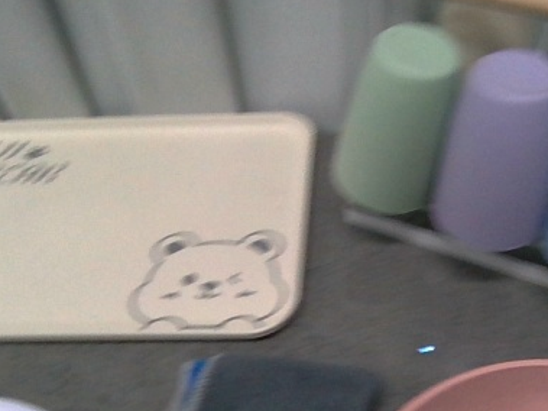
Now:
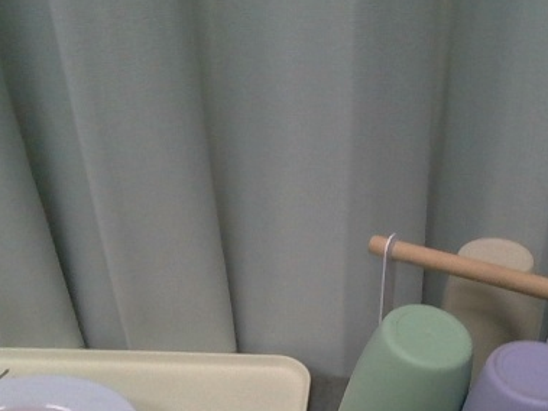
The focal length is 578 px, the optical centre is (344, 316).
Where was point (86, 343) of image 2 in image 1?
[95, 112]
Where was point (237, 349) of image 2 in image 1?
[242, 108]
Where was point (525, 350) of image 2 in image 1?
[508, 57]
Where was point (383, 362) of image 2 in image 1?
[378, 77]
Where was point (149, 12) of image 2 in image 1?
out of view
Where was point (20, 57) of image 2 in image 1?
out of view
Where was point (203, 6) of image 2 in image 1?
out of view
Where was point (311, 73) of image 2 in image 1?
out of view
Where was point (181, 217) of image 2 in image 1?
out of view
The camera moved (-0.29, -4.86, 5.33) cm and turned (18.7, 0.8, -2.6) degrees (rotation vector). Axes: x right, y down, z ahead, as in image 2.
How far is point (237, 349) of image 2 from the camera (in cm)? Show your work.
In image 1: (242, 108)
Lens distortion: small
With the camera's turn undone = (242, 108) rotated by (-18.7, -0.8, 2.6) degrees = (245, 300)
Parallax in y = 300 − 349 = -49 px
Pixels from centre = 300 − 316 = -16 px
Depth = (focal length × move down − pixels from centre × move ahead) / parallax = (578 × (-4.86) − (-16) × 5.33) / (-49) = (-2809.08 − (-85.28)) / (-49) = -2723.8 / (-49) = 55.6 cm
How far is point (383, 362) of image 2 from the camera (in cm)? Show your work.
In image 1: (378, 77)
Lens distortion: small
With the camera's turn undone = (378, 77) rotated by (-18.7, -0.8, 2.6) degrees = (374, 279)
Parallax in y = 279 − 362 = -83 px
Pixels from centre = 279 − 316 = -37 px
Depth = (focal length × move down − pixels from centre × move ahead) / parallax = (578 × (-4.86) − (-37) × 5.33) / (-83) = (-2809.08 − (-197.21)) / (-83) = -2611.87 / (-83) = 31.5 cm
